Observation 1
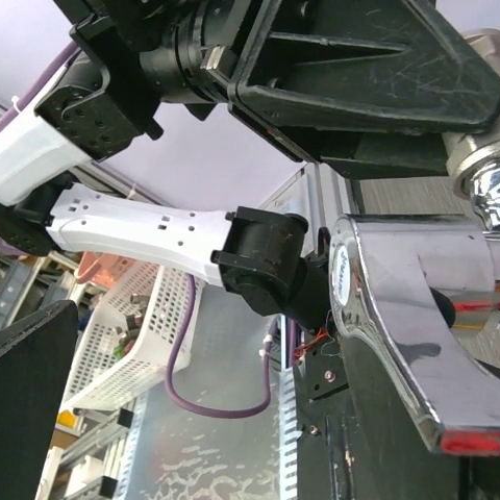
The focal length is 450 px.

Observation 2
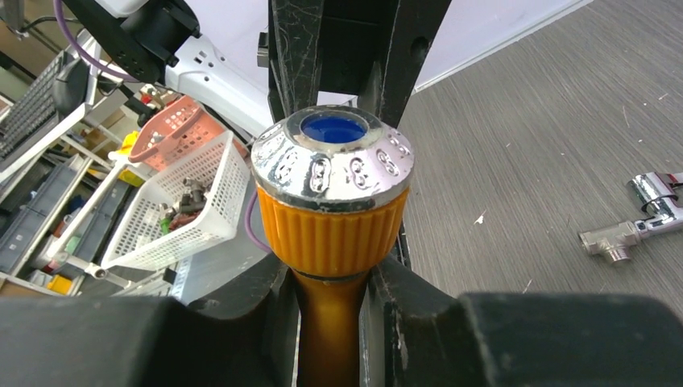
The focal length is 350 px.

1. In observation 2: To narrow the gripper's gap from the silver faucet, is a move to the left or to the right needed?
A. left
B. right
B. right
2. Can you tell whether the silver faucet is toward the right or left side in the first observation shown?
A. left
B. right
B. right
